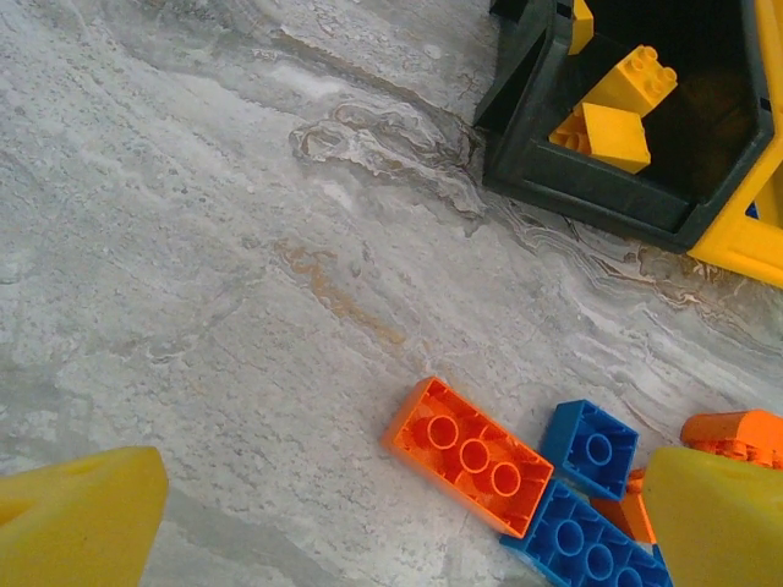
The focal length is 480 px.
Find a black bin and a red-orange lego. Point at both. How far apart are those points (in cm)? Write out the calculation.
Black bin: pixel (711, 131), depth ≈ 24.4 cm
Red-orange lego: pixel (442, 434), depth ≈ 19.3 cm
Difference across the image ≈ 20.1 cm
Depth difference = 24.4 - 19.3 = 5.1 cm
Distance = sqrt(difference across the image^2 + depth difference^2) = sqrt(20.1^2 + 5.1^2) = 20.7 cm
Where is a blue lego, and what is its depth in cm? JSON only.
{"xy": [589, 445], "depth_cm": 21.4}
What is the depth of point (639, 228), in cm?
24.1
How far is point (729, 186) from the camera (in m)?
0.231
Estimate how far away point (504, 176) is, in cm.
22.1
